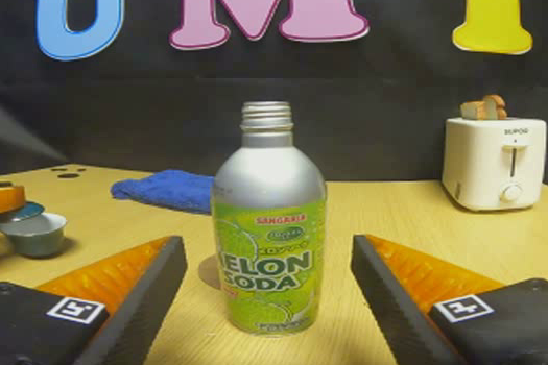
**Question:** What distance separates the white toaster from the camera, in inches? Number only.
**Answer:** 13.3

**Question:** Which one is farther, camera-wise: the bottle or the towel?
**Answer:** towel

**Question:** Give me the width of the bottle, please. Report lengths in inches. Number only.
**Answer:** 2.5

